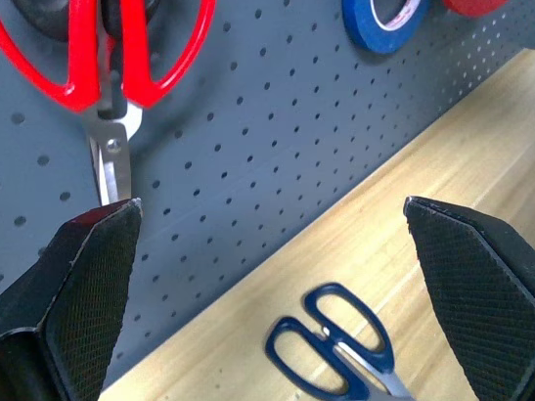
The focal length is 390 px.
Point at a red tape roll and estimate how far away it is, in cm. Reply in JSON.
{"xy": [468, 0], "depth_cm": 32.5}
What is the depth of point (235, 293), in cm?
33.1
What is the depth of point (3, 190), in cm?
18.2
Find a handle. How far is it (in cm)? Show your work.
Position in the image: (380, 359)
Endpoints: (315, 289), (393, 367)
Size in the image = √((393 - 315)² + (367 - 289)²) = 110 px
True size ≈ 7.7 cm
Distance from the camera = focal length · true size / size in the image = 390 · 7.7 / 110 = 27.3 cm
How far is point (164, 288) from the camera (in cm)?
28.7
